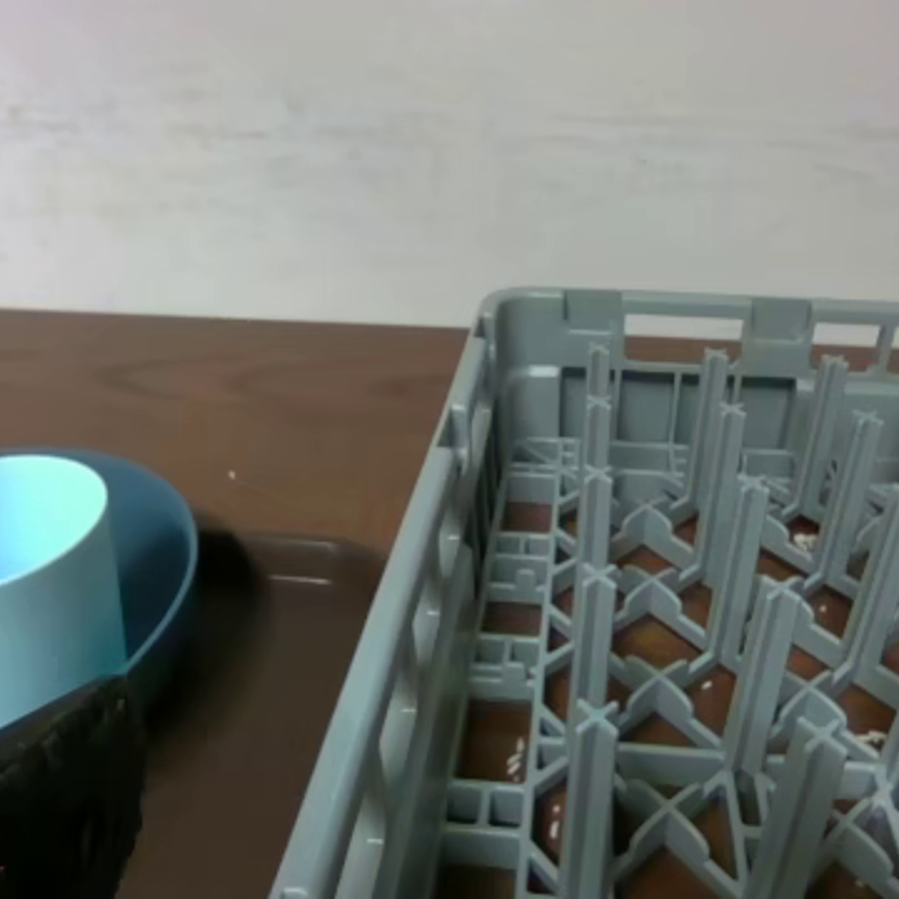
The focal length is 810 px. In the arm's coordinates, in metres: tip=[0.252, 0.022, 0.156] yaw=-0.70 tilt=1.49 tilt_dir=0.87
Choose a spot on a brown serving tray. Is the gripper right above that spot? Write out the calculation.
Brown serving tray: at (240, 712)
Spot straight below the gripper: below the image
Offset right in the image ~ -0.106 m
Offset up in the image ~ 0.150 m
Image right, in the arm's axes = (cos(yaw), sin(yaw)) = (cos(-0.70), sin(-0.70)) = (0.765, -0.644)
Image up, in the arm's axes = (-sin(yaw), cos(yaw)) = (0.644, 0.765)
Move = offset right * image right + offset up * image up = -0.106 * (0.765, -0.644) + 0.150 * (0.644, 0.765) = (0.016, 0.183) m
New position = tip + move = (0.252, 0.022) + (0.016, 0.183) = (0.268, 0.205) m
Length of the move = sqrt(0.016**2 + 0.183**2) = 0.184 m
Lined up (within 0.02 m)? 0.184 >= 0.02, so no
